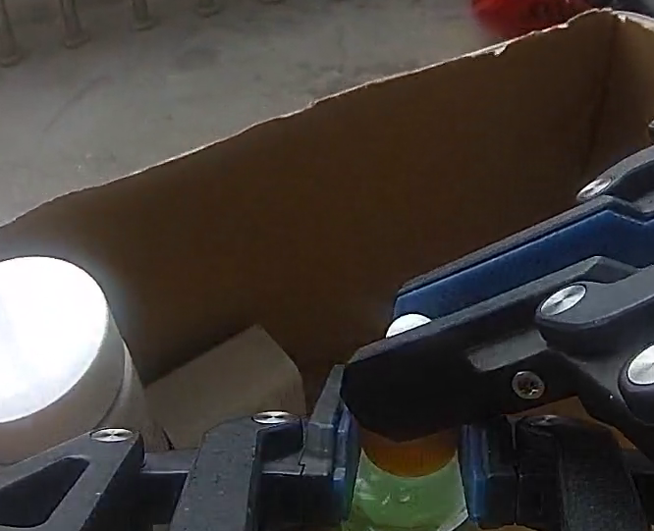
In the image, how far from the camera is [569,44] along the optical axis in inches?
10.27

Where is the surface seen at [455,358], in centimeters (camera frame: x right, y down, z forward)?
(1.9, 1.4, 10.6)

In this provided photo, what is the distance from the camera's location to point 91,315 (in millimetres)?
151

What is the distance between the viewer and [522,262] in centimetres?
11.4

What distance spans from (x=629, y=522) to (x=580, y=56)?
235 millimetres

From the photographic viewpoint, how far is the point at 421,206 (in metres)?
0.273

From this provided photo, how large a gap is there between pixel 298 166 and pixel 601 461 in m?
0.165

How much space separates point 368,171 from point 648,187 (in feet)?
0.478

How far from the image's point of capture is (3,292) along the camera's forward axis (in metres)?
0.156

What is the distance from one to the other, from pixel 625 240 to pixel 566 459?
0.118ft

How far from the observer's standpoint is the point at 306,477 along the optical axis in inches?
3.84

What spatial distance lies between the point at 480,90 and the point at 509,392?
0.575 feet

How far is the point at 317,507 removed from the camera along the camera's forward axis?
0.325 feet

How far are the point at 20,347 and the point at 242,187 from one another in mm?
101

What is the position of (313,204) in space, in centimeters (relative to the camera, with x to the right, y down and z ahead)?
(-0.5, -2.0, 24.6)

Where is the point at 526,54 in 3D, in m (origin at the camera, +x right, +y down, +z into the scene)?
(0.073, -0.078, 0.254)

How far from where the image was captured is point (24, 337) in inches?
5.78

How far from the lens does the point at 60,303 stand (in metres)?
0.154
